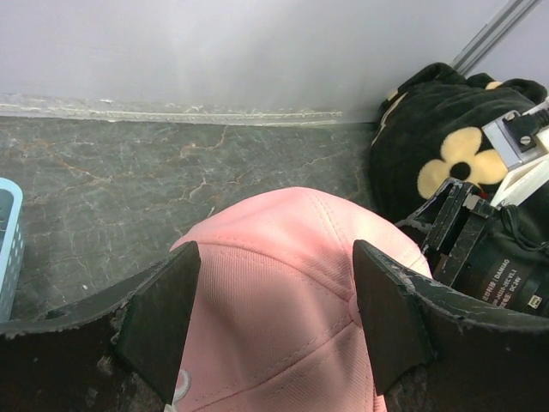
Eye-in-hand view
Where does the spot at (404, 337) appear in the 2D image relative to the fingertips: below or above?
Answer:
below
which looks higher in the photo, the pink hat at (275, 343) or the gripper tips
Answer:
the gripper tips
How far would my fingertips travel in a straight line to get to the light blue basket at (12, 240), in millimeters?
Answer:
approx. 221 millimeters
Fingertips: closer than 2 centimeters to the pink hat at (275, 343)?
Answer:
no
